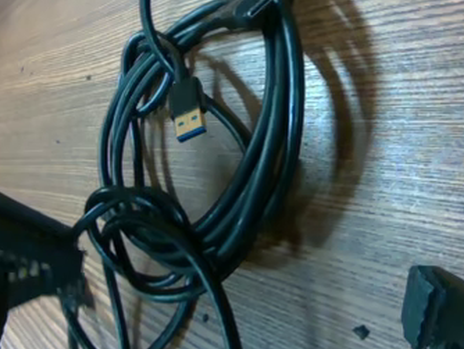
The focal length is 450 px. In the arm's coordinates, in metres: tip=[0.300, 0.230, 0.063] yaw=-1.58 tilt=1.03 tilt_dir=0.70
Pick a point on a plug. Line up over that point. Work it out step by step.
Plug: at (185, 93)
Going straight down, the gripper lands at: (386, 276)
Offset right in the image ≈ -0.067 m
Offset up in the image ≈ 0.071 m
Image right, in the arm's axes = (cos(yaw), sin(yaw)) = (cos(-1.58), sin(-1.58)) = (-0.009, -1.000)
Image up, in the arm's axes = (-sin(yaw), cos(yaw)) = (1.000, -0.009)
Move = offset right * image right + offset up * image up = -0.067 * (-0.009, -1.000) + 0.071 * (1.000, -0.009) = (0.072, 0.066) m
New position = tip + move = (0.300, 0.230) + (0.072, 0.066) = (0.372, 0.296) m
Length of the move = sqrt(0.072^2 + 0.066^2) = 0.098 m
Lined up before the move (within 0.02 m)? 0.098 >= 0.02, so no
